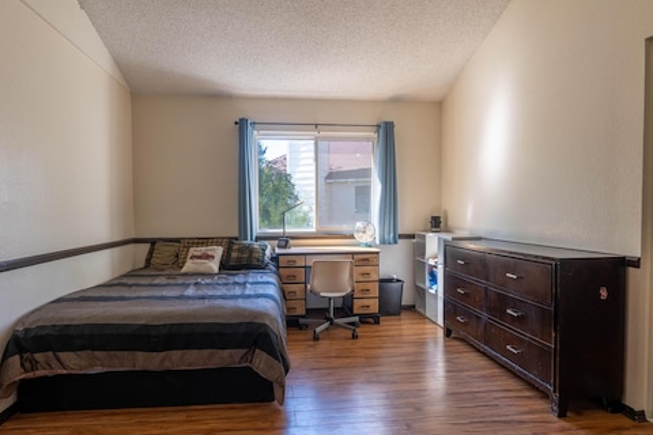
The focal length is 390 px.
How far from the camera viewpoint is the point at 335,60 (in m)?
3.90

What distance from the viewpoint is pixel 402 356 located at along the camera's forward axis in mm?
3177

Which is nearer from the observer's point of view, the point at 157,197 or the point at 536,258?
the point at 536,258

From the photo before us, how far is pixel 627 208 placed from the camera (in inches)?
90.5

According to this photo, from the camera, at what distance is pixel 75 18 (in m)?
2.96

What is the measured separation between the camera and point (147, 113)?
4293 millimetres

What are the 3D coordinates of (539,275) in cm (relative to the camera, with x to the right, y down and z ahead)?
(127, 35, 241)

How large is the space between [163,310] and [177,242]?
6.68 ft

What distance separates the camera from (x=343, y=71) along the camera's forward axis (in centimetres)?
407

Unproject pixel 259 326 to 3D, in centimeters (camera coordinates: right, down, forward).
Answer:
(-41, 66, 235)

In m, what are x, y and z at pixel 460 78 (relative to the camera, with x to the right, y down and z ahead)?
(1.41, -1.47, 4.29)

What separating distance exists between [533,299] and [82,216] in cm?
333

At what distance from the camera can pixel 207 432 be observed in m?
2.05

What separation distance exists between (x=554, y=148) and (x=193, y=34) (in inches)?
120

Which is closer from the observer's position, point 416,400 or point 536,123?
point 416,400

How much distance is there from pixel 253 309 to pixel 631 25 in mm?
2713

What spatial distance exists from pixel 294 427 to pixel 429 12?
3.31 metres

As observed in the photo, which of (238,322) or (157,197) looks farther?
(157,197)

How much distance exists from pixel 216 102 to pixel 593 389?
4146 mm

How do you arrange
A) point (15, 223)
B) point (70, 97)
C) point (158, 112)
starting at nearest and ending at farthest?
point (15, 223) < point (70, 97) < point (158, 112)

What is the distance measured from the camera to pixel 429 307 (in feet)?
14.1

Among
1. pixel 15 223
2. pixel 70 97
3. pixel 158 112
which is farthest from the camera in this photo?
pixel 158 112

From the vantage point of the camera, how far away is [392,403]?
2398mm
